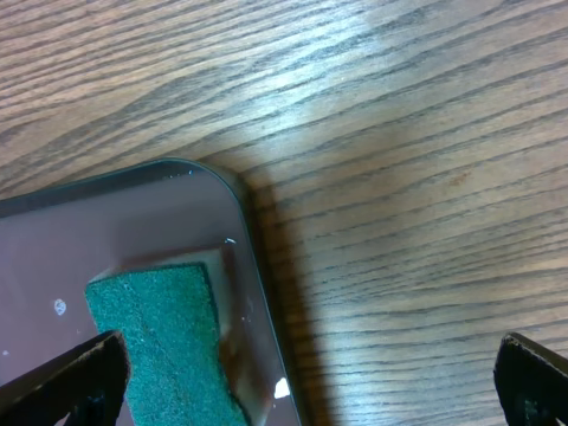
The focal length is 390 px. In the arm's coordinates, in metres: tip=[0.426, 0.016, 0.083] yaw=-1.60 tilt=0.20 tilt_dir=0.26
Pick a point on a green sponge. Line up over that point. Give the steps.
Green sponge: pixel (152, 303)
Spot straight below the gripper: (321, 241)
Offset right in the picture ≈ -0.068 m
Offset up in the picture ≈ -0.019 m
Picture right, in the arm's axes = (cos(yaw), sin(yaw)) = (cos(-1.60), sin(-1.60)) = (-0.029, -1.000)
Picture up, in the arm's axes = (-sin(yaw), cos(yaw)) = (1.000, -0.029)
Move = offset right × picture right + offset up × picture up = -0.068 × (-0.029, -1.000) + (-0.019) × (1.000, -0.029) = (-0.017, 0.069) m
New position = tip + move = (0.426, 0.016) + (-0.017, 0.069) = (0.409, 0.085) m
Length of the move = √((-0.017)² + 0.069²) = 0.071 m
Lined up to begin with (within 0.02 m)? 0.071 ≥ 0.02, so no
